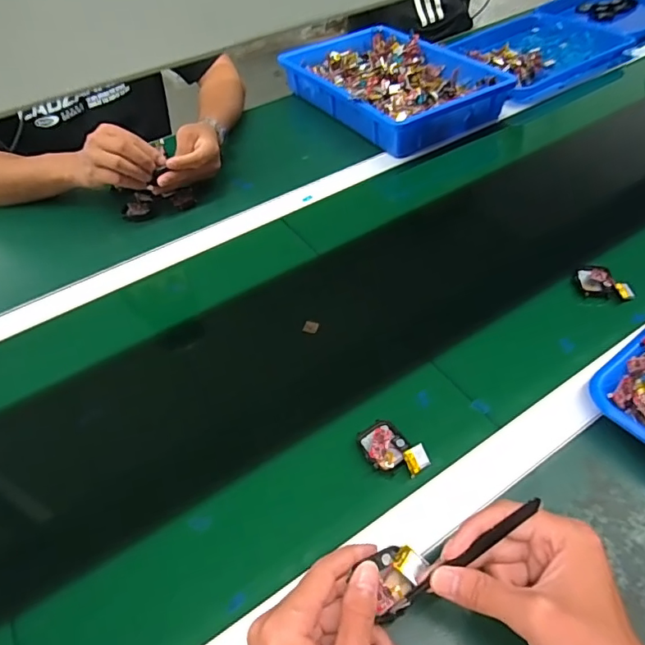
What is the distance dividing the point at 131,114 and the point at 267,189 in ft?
1.188

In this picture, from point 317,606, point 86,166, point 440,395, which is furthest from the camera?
point 86,166

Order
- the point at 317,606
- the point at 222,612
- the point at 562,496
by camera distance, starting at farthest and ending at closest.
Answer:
1. the point at 562,496
2. the point at 222,612
3. the point at 317,606

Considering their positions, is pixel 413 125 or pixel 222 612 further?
pixel 413 125

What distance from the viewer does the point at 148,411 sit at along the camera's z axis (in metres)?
0.839

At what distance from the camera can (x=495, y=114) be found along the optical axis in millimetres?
789

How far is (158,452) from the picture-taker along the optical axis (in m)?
0.840

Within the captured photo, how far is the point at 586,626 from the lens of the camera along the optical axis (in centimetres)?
26.8

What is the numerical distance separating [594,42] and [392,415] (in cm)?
94.5

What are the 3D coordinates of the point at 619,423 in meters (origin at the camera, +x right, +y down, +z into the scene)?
(0.248, 0.085, 0.406)

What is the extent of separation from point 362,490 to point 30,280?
0.530 m

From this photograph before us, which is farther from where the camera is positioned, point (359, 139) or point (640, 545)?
point (359, 139)

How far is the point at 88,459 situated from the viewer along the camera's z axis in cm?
76.9

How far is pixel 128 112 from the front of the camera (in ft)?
2.860

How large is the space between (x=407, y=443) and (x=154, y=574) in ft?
0.757

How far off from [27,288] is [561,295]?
0.669 metres

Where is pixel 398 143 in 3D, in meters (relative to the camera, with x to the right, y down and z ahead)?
(0.112, -0.265, 0.717)

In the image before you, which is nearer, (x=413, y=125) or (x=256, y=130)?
(x=413, y=125)

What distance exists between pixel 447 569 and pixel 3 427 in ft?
2.118

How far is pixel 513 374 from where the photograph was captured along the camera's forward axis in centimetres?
48.2

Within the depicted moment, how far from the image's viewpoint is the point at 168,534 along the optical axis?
0.401 metres

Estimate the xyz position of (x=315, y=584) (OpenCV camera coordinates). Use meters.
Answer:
(-0.004, 0.164, 0.303)

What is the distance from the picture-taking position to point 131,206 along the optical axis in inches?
26.93
